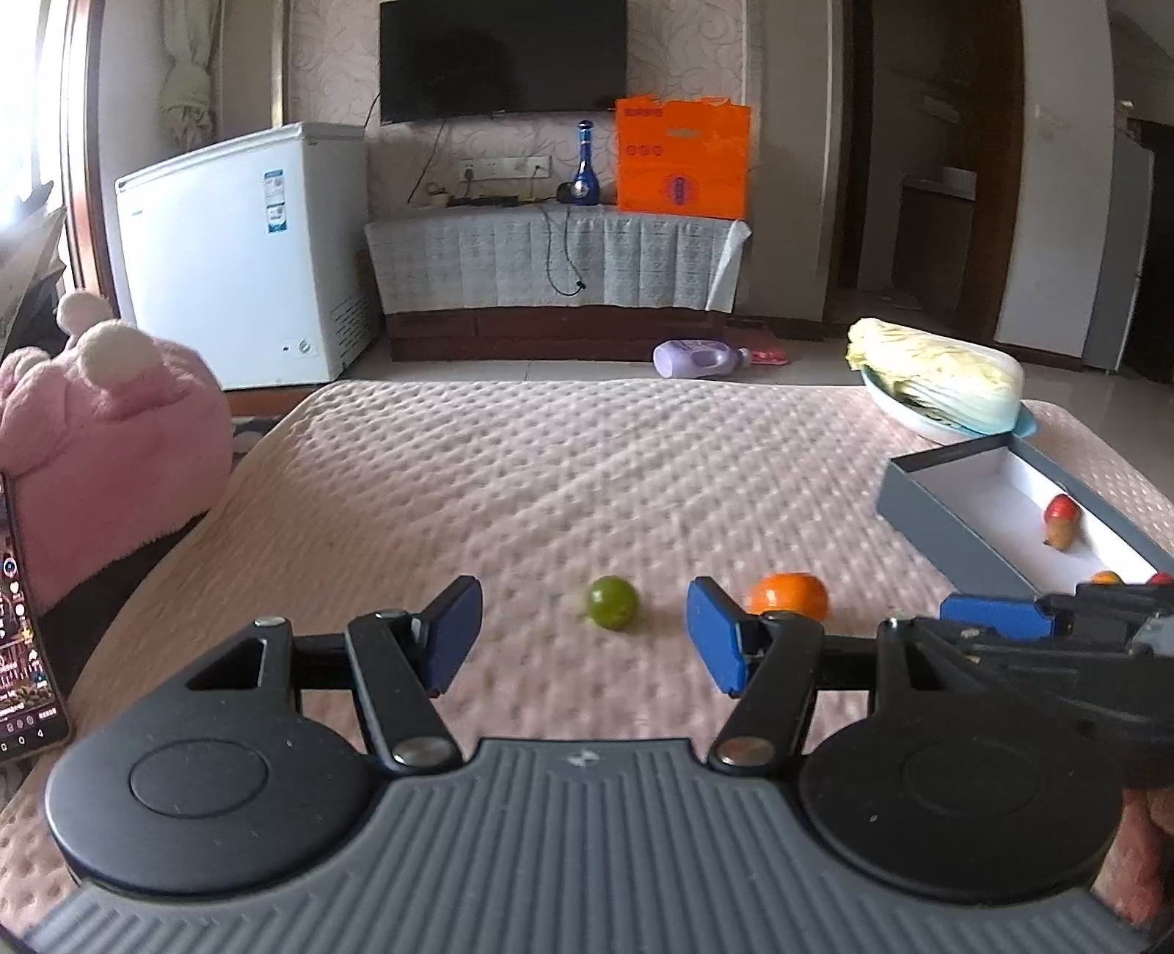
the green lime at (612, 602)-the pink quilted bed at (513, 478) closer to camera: The green lime
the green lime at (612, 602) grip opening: 2.8 centimeters
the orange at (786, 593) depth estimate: 25.0 centimeters
